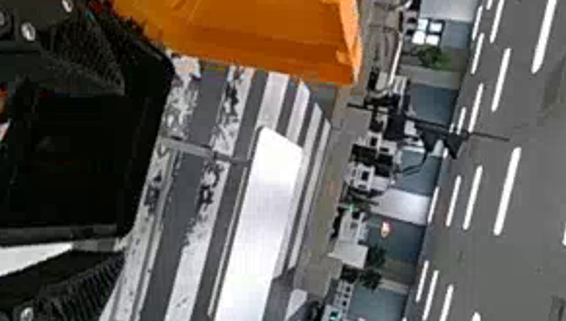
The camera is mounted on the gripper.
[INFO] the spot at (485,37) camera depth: 11758 mm
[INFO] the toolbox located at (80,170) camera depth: 406 mm
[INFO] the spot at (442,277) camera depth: 9358 mm
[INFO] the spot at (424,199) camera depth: 13764 mm
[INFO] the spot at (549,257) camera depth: 4154 mm
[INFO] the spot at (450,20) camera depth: 13899 mm
